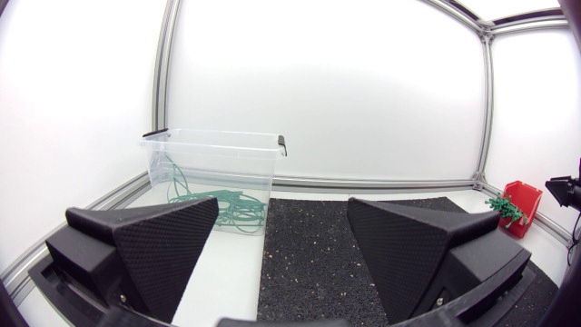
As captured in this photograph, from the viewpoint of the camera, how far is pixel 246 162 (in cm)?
32.6

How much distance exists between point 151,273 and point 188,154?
295mm

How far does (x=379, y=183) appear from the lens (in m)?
0.614

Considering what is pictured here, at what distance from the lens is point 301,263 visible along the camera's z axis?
0.283 m

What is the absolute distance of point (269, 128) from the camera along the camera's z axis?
2.021ft

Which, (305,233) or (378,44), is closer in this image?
(305,233)

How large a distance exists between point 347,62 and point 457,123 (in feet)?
1.783

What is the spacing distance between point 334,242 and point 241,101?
0.460 meters

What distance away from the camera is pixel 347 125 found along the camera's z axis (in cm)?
61.6

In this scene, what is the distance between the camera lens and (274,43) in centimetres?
56.3

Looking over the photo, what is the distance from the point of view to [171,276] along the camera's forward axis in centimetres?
6.0

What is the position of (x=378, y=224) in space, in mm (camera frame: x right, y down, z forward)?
(40, 32, 74)

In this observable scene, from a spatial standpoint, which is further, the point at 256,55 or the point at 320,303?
the point at 256,55

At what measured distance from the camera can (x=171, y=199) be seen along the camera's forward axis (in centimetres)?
35.2

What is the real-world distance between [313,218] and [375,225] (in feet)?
1.225

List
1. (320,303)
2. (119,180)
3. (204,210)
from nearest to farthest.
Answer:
(204,210) < (320,303) < (119,180)

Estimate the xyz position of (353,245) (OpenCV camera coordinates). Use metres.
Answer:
(0.131, 0.178, 0.330)

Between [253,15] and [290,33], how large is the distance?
0.425 feet

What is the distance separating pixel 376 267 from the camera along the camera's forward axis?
0.072m

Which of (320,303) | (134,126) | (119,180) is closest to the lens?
(320,303)

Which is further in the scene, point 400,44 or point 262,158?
point 400,44

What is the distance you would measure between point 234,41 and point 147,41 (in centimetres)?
27.5

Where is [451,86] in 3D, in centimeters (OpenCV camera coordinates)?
(67.4, -24.4, 58.5)
